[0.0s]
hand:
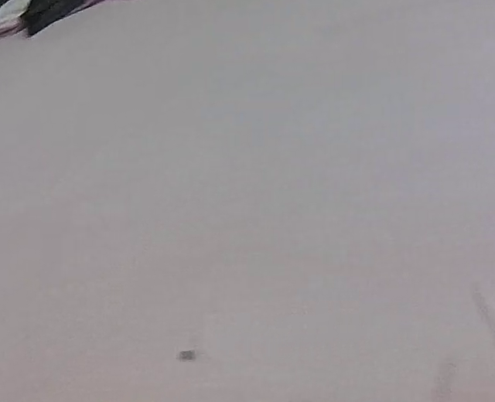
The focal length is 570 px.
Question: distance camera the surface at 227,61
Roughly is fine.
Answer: The depth of the surface at 227,61 is 961 mm.

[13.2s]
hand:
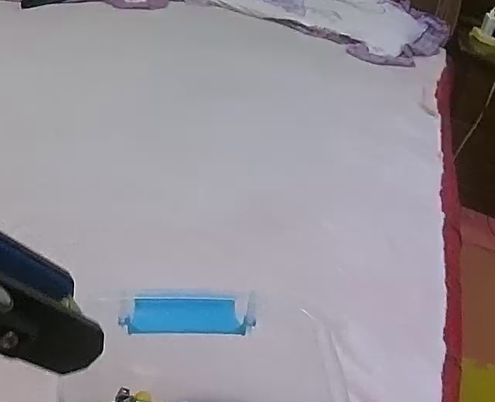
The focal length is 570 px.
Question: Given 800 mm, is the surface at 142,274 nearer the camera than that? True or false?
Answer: True

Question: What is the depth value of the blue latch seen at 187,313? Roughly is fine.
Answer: The range from the camera to the blue latch seen at 187,313 is 429 mm.

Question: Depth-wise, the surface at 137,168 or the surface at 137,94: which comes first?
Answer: In this photo, of the surface at 137,168 and the surface at 137,94, the one closer to the camera is the surface at 137,168.

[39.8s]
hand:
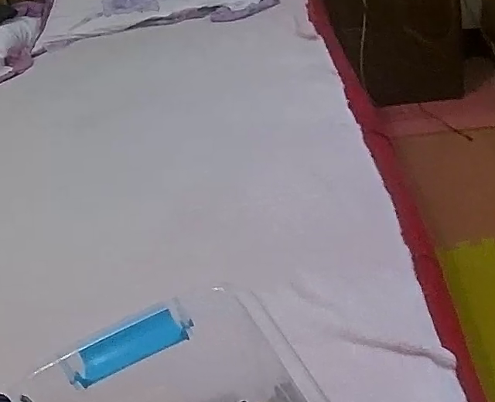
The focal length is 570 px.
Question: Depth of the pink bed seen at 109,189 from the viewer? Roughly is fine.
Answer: The depth of the pink bed seen at 109,189 is 840 mm.

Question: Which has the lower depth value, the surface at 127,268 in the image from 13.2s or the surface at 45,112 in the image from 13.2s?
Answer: In the depth comparison of the surface at 127,268 in the image from 13.2s and the surface at 45,112 in the image from 13.2s, the closer one is the surface at 127,268 in the image from 13.2s.

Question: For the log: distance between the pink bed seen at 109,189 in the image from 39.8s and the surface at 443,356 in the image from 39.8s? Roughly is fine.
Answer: The pink bed seen at 109,189 in the image from 39.8s and the surface at 443,356 in the image from 39.8s sit about 539 mm from each other.

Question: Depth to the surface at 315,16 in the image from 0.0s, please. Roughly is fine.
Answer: The distance from the camera to the surface at 315,16 in the image from 0.0s is 1091 mm.

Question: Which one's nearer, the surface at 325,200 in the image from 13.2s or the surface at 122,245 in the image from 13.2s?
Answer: The surface at 325,200 in the image from 13.2s and the surface at 122,245 in the image from 13.2s differ in depth, and the closer of them is the surface at 122,245 in the image from 13.2s.

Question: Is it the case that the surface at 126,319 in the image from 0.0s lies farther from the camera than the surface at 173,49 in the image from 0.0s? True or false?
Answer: False

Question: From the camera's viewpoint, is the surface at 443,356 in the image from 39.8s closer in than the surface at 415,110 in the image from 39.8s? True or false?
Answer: True

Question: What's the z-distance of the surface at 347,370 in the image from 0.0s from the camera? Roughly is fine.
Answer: Along the camera's viewing axis, the surface at 347,370 in the image from 0.0s is 442 mm out.

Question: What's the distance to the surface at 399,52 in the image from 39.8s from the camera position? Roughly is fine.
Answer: Measured from the camera, the surface at 399,52 in the image from 39.8s is 1704 mm away.

